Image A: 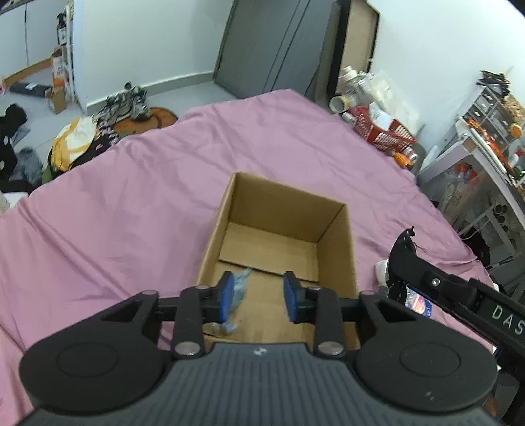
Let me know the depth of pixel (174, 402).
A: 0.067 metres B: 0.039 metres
B
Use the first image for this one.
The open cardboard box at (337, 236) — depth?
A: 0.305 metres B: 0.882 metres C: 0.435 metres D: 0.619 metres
A
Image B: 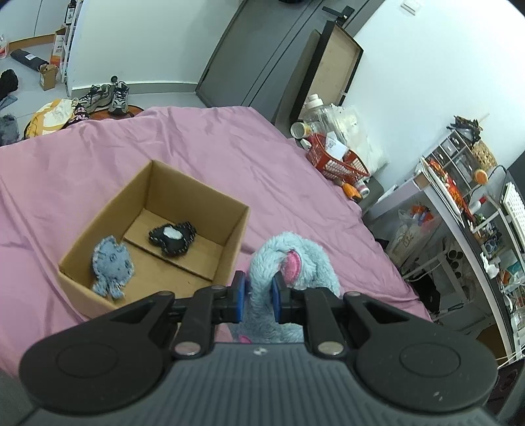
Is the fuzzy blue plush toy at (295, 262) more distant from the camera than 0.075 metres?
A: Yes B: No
A
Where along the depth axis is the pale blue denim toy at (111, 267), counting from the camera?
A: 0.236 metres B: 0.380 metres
A
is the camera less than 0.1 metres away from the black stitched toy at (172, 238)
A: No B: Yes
A
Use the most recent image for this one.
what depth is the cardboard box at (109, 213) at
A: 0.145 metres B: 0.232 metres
B
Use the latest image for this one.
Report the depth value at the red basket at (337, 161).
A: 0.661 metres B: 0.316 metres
A
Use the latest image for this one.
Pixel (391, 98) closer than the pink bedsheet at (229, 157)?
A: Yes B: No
B
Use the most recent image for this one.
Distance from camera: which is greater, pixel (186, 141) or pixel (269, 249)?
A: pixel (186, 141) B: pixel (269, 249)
A
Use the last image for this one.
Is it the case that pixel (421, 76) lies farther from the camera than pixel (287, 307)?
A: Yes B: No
A
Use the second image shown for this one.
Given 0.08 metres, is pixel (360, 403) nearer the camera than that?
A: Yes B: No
A
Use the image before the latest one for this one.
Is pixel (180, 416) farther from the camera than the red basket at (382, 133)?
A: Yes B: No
B
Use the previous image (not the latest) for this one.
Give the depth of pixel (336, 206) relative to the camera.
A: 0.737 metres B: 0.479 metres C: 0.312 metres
C
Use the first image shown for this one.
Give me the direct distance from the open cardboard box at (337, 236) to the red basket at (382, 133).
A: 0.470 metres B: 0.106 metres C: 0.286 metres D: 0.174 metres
A
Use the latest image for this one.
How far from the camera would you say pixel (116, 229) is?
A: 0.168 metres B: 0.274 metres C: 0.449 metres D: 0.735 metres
B
